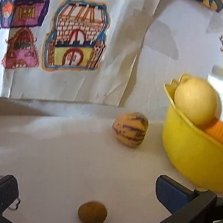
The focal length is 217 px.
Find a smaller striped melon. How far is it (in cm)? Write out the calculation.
Position in the image: (130, 129)
Edge pixels: (124, 145), (135, 112)
Apparent size = sqrt((135 - 124)**2 + (145 - 112)**2) = 35 px
True size ~ 5.0 cm
Distance = focal length * true size / apparent size = 217 * 5.0 / 35 = 31.0 cm
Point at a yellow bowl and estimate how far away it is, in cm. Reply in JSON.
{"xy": [196, 157], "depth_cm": 23.9}
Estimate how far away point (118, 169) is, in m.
0.279
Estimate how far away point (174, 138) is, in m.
0.270
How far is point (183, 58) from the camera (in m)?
0.321
